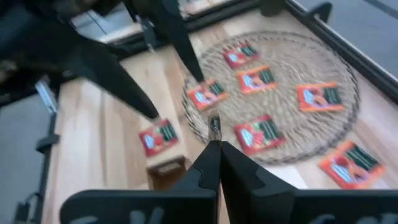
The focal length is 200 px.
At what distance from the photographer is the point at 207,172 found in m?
0.070

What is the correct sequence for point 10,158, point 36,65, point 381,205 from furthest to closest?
point 10,158 → point 36,65 → point 381,205

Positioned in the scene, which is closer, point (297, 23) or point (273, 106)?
point (273, 106)

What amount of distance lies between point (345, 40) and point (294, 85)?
0.565ft

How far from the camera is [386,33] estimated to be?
158.9 centimetres

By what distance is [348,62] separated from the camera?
444mm

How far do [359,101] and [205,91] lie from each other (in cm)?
31.1

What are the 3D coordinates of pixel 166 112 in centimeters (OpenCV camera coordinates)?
(-8.0, -0.3, 47.8)

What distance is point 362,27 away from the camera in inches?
65.71

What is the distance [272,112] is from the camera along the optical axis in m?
0.411

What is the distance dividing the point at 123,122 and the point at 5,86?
369 mm

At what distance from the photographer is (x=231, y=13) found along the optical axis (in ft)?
2.026

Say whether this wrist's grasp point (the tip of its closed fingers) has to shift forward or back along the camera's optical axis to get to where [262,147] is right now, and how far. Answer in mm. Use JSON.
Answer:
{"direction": "forward", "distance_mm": 264}

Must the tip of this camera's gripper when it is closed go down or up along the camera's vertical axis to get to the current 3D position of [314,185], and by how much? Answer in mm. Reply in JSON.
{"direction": "down", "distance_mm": 101}

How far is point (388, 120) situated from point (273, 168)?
22.6 centimetres

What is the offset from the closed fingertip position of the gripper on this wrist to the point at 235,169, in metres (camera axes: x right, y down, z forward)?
(0.002, 0.002, -0.036)

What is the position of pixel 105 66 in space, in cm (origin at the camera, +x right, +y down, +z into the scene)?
(-5.3, -2.6, 11.4)

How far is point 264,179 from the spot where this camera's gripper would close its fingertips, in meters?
0.046

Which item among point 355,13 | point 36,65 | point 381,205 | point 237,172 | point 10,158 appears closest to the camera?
point 381,205

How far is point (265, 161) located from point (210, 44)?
0.361m

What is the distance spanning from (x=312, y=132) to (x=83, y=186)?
0.471 metres

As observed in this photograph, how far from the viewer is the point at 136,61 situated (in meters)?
0.602

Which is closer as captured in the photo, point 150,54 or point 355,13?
point 150,54

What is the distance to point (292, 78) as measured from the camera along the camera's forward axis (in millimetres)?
447

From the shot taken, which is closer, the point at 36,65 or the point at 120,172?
the point at 36,65

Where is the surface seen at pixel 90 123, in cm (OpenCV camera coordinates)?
(-27.8, 2.6, 50.8)

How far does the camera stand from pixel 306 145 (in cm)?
36.3
